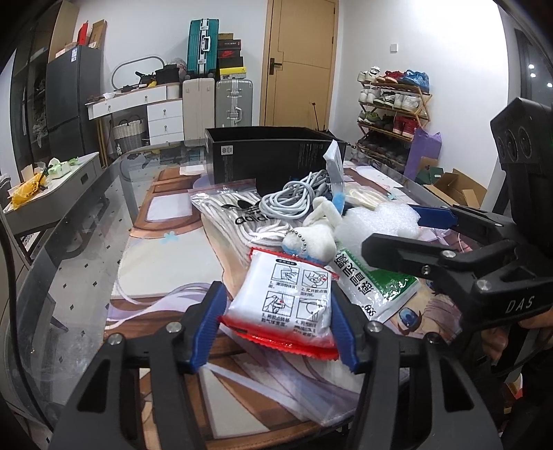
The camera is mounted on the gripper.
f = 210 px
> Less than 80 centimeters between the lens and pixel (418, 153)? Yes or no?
no
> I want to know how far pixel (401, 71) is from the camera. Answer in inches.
around 49.5 inches
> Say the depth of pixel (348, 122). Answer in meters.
around 2.229 meters
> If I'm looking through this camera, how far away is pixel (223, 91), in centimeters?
around 157.4 centimeters
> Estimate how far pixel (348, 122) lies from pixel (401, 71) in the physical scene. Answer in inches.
around 39.9 inches
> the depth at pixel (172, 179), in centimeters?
around 30.1 centimeters
